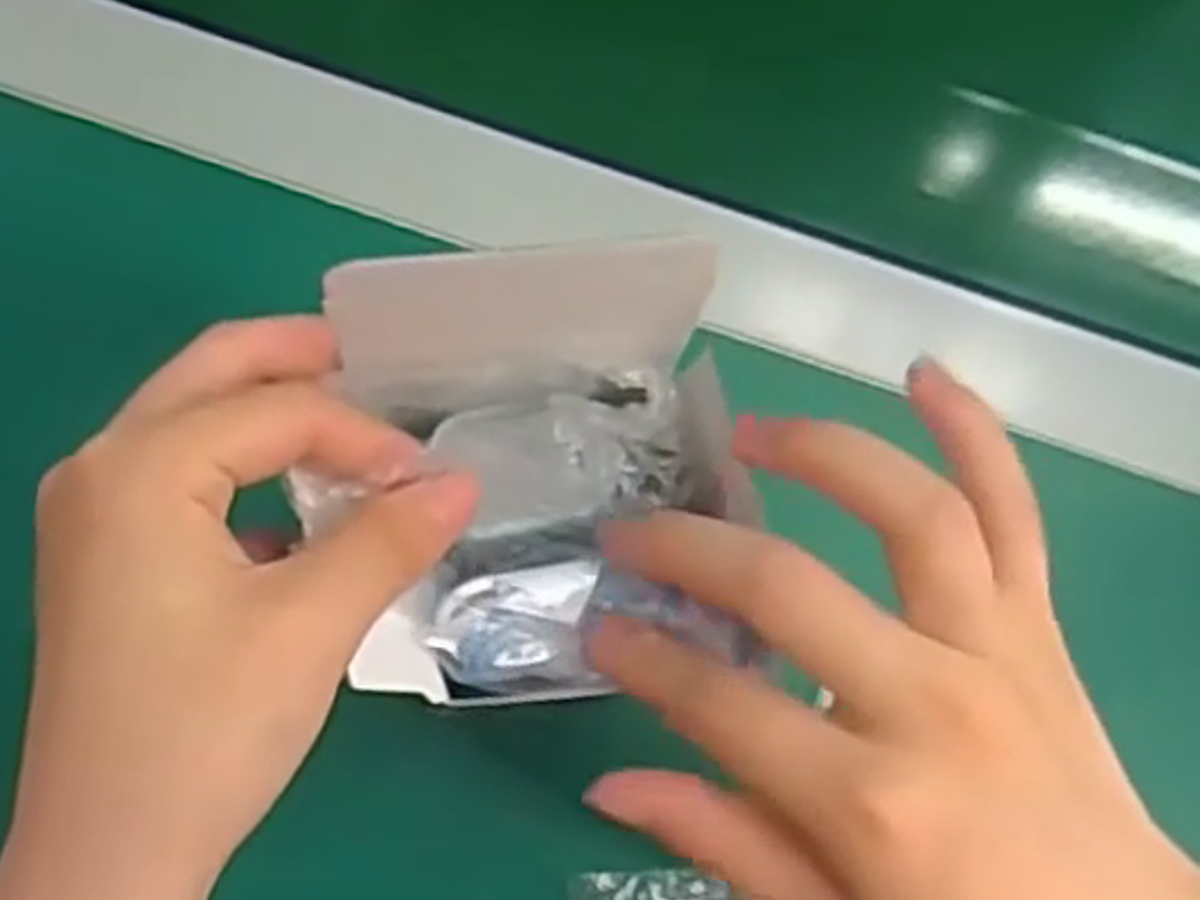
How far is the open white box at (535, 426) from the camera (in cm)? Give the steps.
Edge pixels: (547, 245), (547, 701)
True span: about 9.0 cm
Apparent span = 701 - 245 = 456 px
Focal length: about 1470 px
Depth = focal length * true span / apparent span = 1470 * 9.0 / 456 = 29.0 cm
